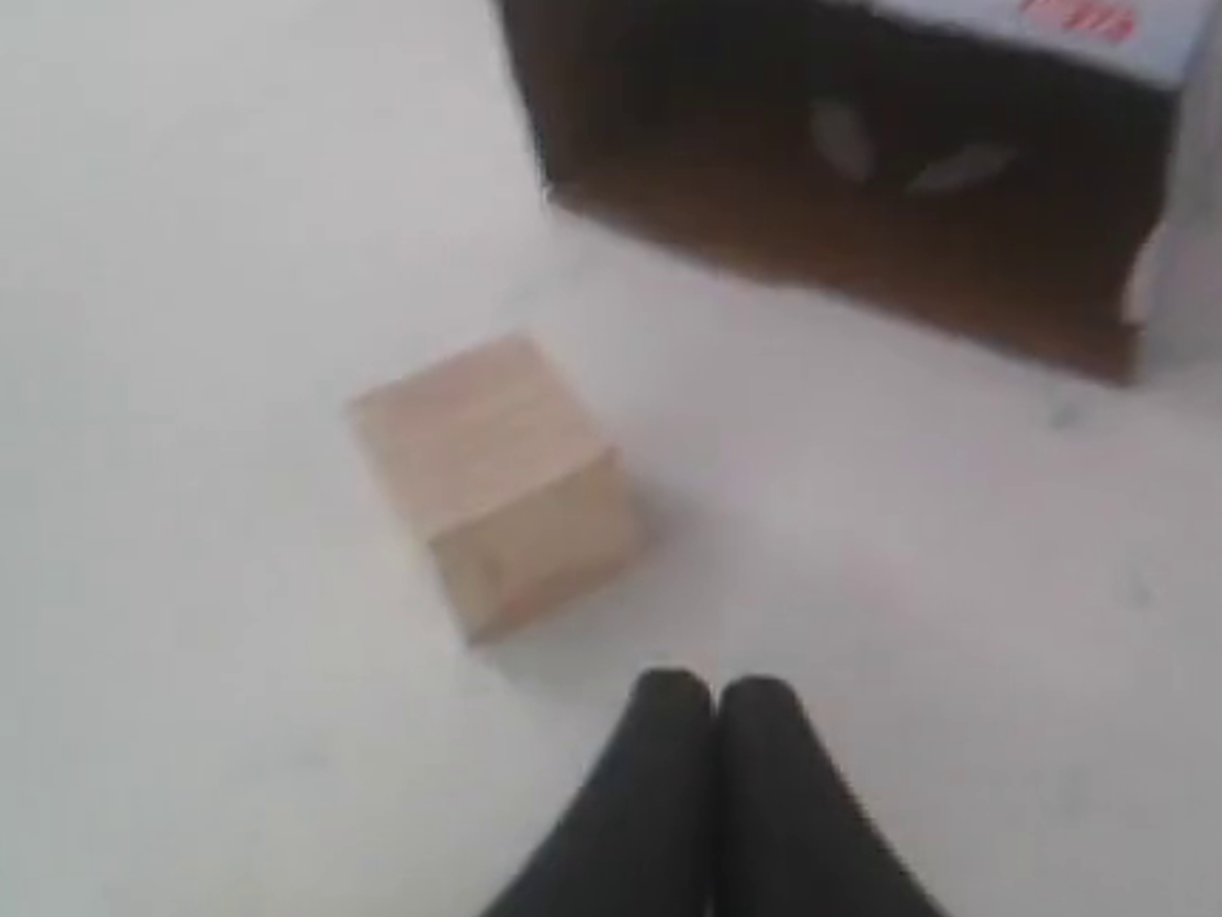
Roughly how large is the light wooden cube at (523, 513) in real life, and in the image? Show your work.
Real size ~ 8.2 cm
Edges: (443, 362), (570, 599)
Size in the image = sqrt((570 - 443)**2 + (599 - 362)**2) = 269 px
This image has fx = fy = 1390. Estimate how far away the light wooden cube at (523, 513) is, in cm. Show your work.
Depth = focal length * real size / size in the image = 1390 * 8.2 / 269 = 42.4 cm
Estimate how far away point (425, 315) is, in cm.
51.4
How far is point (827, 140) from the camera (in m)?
0.560
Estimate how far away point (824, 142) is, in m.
0.558
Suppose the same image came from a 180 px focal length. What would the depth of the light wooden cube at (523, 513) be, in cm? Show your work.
Depth = focal length * real size / size in the image = 180 * 8.2 / 269 = 5.5 cm
